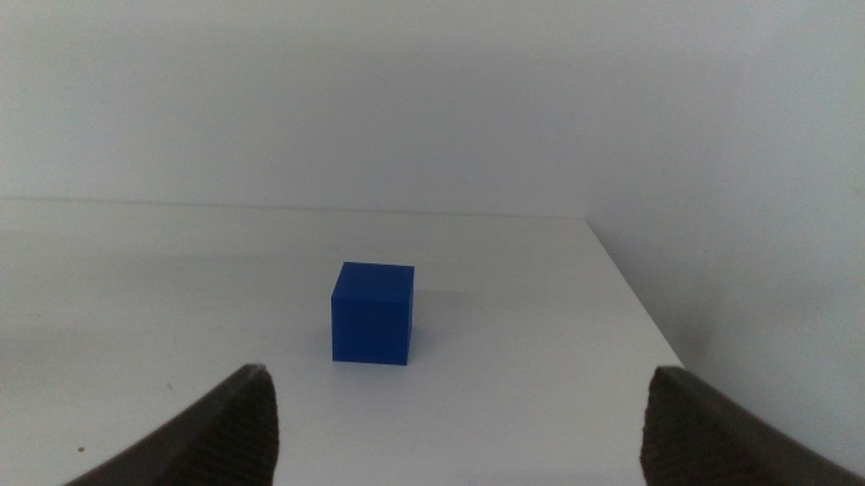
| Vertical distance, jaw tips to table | 17.6 centimetres |
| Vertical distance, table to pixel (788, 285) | 1.9 centimetres |
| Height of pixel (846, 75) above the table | 19.7 centimetres |
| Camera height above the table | 25.4 centimetres |
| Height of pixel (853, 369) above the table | 0.0 centimetres |
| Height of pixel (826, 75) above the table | 19.2 centimetres |
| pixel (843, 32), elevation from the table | 22.8 centimetres |
